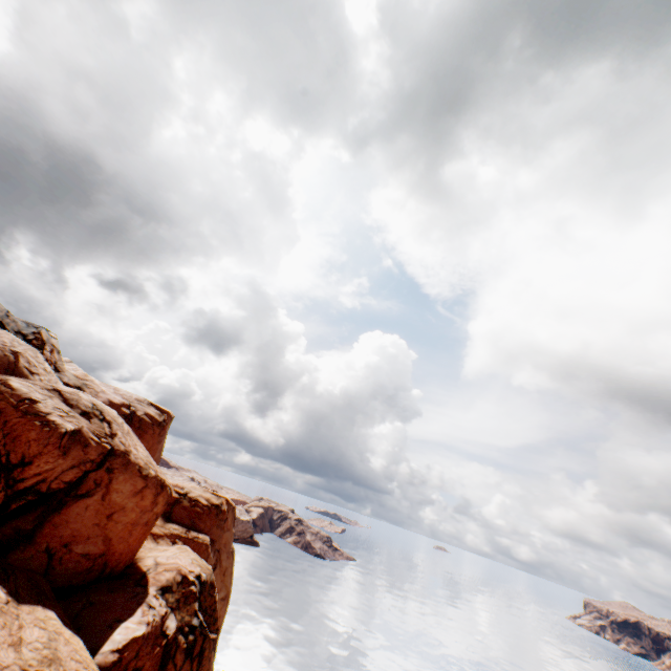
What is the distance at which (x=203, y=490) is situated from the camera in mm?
51812

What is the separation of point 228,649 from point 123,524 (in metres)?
38.5

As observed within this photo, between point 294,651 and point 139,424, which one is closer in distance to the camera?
point 139,424

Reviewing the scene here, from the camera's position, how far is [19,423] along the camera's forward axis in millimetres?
22125

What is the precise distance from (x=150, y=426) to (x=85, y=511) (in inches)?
482

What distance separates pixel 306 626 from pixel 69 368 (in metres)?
66.7

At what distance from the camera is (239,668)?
153ft

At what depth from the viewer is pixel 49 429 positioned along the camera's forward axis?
22969 millimetres

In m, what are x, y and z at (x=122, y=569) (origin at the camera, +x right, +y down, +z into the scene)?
(-18.05, 19.83, 28.39)

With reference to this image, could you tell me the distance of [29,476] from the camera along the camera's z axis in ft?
72.0

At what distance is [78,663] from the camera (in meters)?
17.4

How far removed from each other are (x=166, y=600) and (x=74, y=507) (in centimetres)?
1014

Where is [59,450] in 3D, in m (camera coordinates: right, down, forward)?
(-19.33, 8.03, 23.47)

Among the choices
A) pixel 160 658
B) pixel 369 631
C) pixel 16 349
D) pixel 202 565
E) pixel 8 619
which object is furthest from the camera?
pixel 369 631

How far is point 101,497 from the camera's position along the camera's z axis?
86.8 ft

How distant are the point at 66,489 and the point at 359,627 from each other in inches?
3014

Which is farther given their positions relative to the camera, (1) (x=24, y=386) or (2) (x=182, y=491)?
(2) (x=182, y=491)

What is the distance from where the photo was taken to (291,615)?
6875cm

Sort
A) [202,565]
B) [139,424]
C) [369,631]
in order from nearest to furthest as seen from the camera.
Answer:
[202,565] → [139,424] → [369,631]

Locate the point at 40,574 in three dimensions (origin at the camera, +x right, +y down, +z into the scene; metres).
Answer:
(-18.21, 14.72, 20.70)

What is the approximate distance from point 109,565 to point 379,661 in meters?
60.1

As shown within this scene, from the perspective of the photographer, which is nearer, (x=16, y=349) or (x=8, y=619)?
(x=8, y=619)

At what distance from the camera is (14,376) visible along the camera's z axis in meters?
24.5
